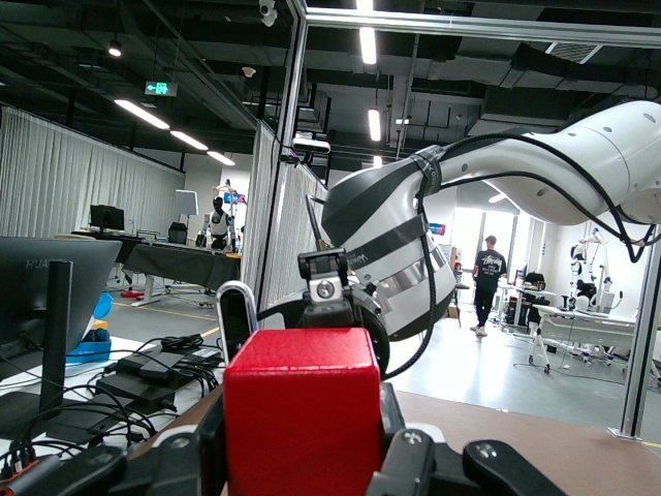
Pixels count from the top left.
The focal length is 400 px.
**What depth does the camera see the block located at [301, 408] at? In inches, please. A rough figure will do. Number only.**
5

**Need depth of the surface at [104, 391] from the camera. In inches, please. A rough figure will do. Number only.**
36

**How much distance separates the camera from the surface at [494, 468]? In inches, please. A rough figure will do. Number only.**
4

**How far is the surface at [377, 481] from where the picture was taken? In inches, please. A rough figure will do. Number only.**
4

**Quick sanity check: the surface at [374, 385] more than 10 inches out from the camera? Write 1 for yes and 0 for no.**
0

